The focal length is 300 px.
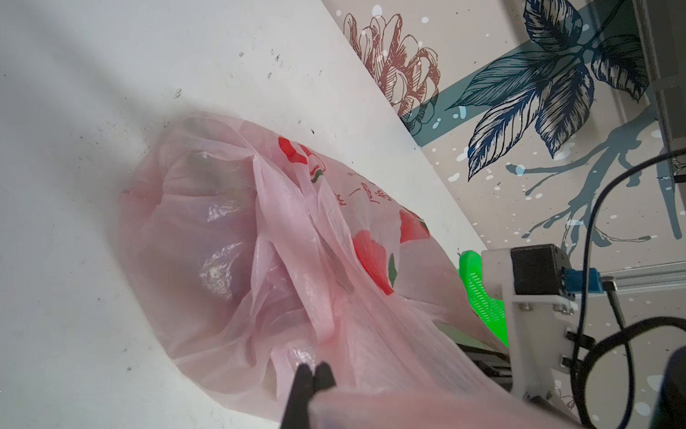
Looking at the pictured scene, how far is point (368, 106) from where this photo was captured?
553 mm

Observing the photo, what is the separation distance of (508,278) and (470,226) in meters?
0.647

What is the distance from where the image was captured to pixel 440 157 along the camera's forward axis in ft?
2.391

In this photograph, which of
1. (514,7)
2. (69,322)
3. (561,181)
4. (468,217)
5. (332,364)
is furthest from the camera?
(468,217)

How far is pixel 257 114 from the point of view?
0.330 metres

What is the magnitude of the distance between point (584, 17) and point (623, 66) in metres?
0.111

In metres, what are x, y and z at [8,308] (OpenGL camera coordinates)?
(-0.178, -0.047, -0.146)

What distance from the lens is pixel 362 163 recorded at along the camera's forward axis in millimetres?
484

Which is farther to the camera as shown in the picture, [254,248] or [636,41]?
[636,41]

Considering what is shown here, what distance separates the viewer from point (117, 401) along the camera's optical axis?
0.571 ft

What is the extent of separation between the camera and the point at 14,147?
161 millimetres

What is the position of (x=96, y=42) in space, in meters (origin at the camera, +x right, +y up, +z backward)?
(-0.190, 0.124, -0.212)

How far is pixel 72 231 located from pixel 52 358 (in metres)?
0.068

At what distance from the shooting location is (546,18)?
0.518 meters

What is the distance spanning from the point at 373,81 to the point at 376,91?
0.84 inches

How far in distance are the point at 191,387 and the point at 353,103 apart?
1.432 feet

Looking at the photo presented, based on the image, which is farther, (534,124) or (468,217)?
(468,217)

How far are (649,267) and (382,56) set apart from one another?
2.637 feet

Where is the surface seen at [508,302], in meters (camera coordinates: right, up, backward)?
(0.107, -0.054, -0.216)

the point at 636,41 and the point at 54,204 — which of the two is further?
the point at 636,41

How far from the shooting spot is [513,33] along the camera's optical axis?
1.770ft

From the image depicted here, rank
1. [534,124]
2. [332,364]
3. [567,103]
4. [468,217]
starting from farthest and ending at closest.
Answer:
[468,217]
[534,124]
[567,103]
[332,364]

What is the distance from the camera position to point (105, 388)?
171mm
